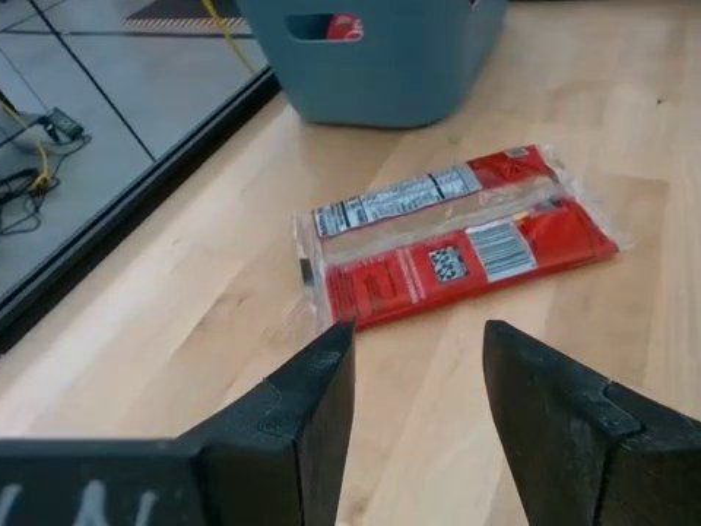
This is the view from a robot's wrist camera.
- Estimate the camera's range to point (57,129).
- It's 2.470 metres away.
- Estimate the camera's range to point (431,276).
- It's 0.255 metres away.
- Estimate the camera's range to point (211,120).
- It's 0.424 metres away.
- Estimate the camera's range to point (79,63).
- It's 3.181 metres away.
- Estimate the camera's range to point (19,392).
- It's 0.281 metres away.
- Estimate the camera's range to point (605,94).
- It's 0.356 metres away.
